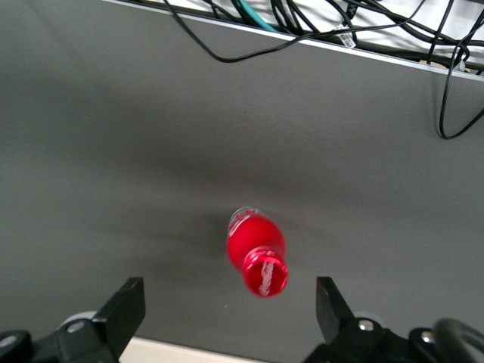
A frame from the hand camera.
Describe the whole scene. A red bottle with a red cap sits on a plain grey surface, seen from above. Two black gripper fingers reach in from the bottom corners. Tangled black cables and a teal one run along the top, beyond the edge of the surface.
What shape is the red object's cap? Round, like a short cylinder
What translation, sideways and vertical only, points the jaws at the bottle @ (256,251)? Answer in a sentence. For a straight-on approach to the bottle @ (256,251), shift the end effector 0.017 m to the right and 0.002 m up.
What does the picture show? A gripper's view of a red bottle on a grey surface, with a bundle of cables past the far edge.
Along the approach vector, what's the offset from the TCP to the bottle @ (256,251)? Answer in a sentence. The approach depth from the fingertips to the bottle @ (256,251) is about 0.039 m.
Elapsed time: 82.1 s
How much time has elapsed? 82.1 s
